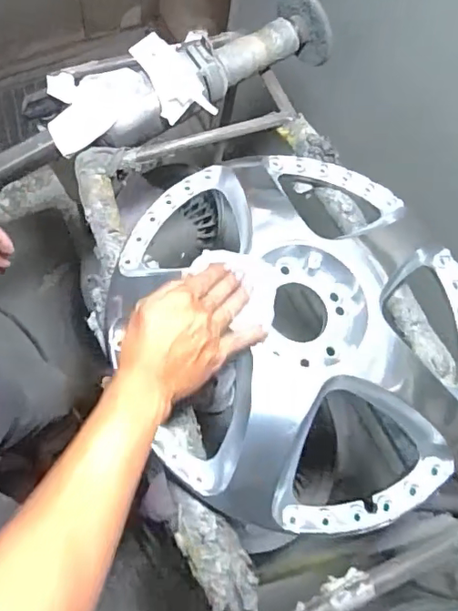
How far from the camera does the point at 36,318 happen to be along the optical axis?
51.59 inches

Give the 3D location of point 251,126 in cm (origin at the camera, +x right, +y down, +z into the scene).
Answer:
(3.0, -27.1, 72.0)

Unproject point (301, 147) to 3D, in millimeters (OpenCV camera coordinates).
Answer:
(101, -238, 721)

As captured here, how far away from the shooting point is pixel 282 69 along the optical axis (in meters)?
0.832

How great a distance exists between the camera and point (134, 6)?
150.7 cm

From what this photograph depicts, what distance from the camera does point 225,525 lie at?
0.570 meters

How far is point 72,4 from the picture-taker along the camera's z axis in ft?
4.717

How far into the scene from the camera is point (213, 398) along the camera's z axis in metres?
1.003

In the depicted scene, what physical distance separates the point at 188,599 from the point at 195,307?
33.60 inches

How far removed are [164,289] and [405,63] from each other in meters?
0.537

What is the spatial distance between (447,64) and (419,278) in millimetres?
319

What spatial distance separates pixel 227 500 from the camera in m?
0.561

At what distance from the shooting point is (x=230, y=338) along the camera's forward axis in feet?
1.783

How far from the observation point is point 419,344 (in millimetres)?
662

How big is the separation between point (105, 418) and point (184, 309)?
0.397ft

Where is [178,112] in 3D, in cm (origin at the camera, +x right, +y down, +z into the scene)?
(-7.2, -27.1, 66.0)
